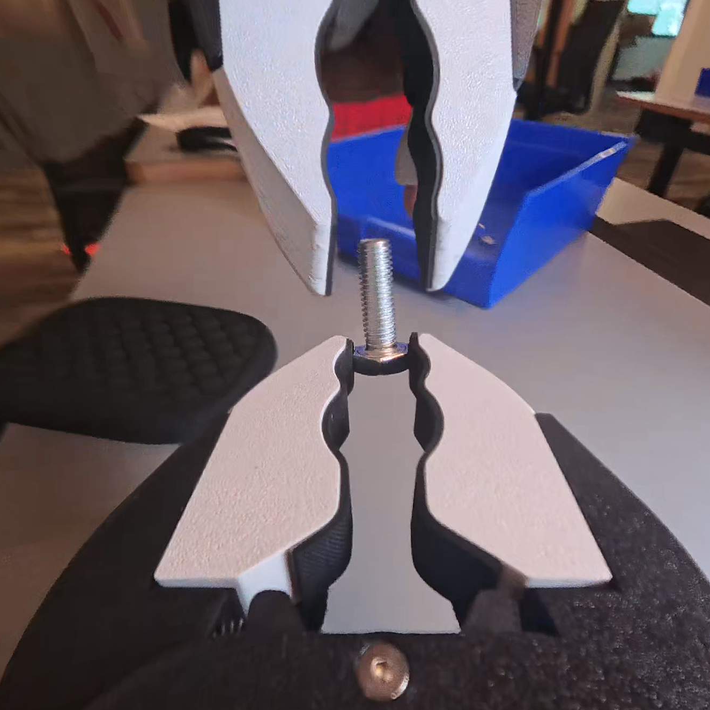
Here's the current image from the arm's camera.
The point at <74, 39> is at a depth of 22.7 cm.
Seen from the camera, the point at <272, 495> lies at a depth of 7.6 cm.
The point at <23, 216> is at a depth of 262.9 cm.
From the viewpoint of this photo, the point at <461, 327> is 35.7 cm away.
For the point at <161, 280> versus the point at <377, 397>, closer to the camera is the point at <377, 397>.
